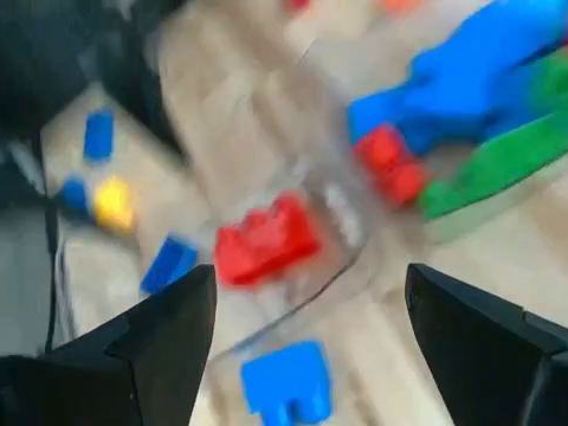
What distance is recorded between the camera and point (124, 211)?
1.543 feet

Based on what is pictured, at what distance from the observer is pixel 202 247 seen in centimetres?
41.6

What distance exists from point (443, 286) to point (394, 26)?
38.7 centimetres

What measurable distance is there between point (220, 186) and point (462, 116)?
255 mm

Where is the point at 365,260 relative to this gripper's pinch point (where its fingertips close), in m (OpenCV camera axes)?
(0.062, 0.023, 0.231)

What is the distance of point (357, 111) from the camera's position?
0.344 m

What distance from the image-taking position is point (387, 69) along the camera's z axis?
1.282ft

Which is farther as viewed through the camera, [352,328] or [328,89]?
[328,89]

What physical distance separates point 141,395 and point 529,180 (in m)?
0.332

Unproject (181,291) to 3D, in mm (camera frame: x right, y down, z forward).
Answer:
(-23, 18, 86)

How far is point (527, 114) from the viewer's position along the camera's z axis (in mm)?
280

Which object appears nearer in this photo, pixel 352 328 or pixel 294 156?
pixel 352 328

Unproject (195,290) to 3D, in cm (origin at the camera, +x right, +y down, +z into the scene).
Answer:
(-2.0, 1.8, 8.7)

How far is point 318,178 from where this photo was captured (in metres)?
0.384

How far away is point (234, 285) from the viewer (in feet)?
1.177

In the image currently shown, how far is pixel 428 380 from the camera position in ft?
0.960

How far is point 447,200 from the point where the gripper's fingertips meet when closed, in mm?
214

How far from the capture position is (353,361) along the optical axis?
319 millimetres

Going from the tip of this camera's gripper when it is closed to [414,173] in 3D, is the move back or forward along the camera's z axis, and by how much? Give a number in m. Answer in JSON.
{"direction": "forward", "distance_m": 0.191}

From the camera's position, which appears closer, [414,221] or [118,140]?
[414,221]

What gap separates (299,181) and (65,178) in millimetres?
375

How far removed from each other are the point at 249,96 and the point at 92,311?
31.6 centimetres

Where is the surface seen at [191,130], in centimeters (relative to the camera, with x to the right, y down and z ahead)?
(-11.6, -10.2, 47.9)

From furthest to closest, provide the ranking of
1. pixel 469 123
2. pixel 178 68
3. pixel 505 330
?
pixel 178 68
pixel 469 123
pixel 505 330

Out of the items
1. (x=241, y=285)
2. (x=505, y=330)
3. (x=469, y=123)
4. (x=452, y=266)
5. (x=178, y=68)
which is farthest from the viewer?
(x=178, y=68)

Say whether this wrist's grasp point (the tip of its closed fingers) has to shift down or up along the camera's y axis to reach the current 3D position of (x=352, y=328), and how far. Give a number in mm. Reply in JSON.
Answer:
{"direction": "down", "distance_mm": 79}

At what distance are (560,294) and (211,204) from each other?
0.325 meters
